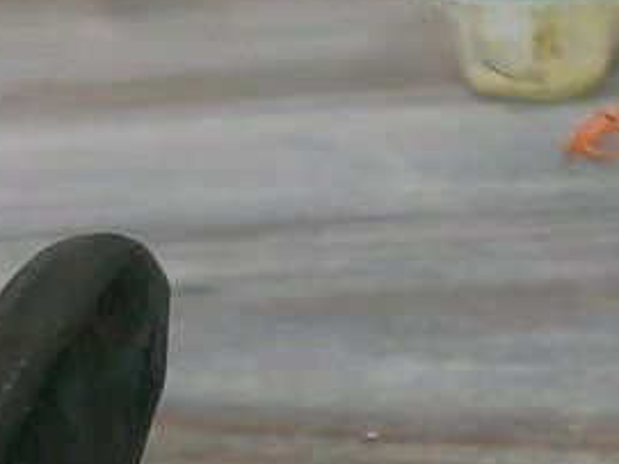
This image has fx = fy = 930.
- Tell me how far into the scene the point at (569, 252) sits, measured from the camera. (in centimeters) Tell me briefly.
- 21.4 centimeters.
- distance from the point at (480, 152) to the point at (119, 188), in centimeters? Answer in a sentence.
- The distance is about 10.9 centimeters.
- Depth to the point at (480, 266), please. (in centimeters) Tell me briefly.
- 21.7 centimeters, roughly.
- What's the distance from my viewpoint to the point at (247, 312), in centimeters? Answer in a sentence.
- I'd say 22.0 centimeters.
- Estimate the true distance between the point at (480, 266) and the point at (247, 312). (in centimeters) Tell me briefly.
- About 5.5 centimeters apart.
